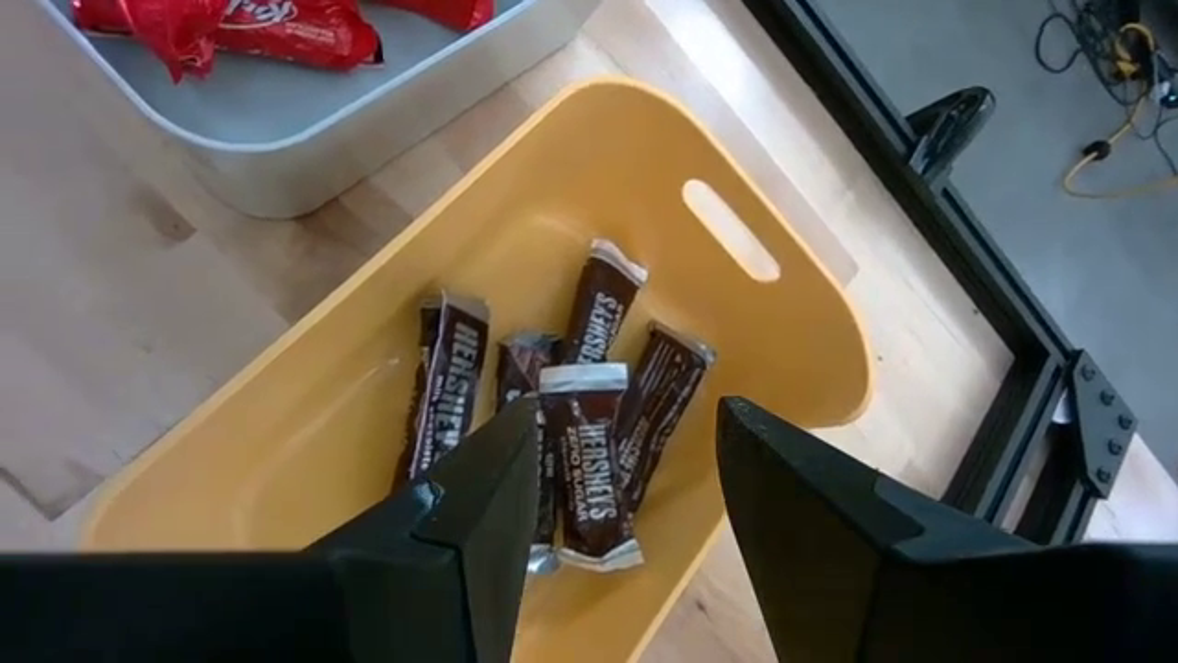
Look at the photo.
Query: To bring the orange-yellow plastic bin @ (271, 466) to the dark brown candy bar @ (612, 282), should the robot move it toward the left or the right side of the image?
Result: right
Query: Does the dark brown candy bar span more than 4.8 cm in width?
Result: no
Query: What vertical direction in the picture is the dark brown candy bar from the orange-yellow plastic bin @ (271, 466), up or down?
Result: up
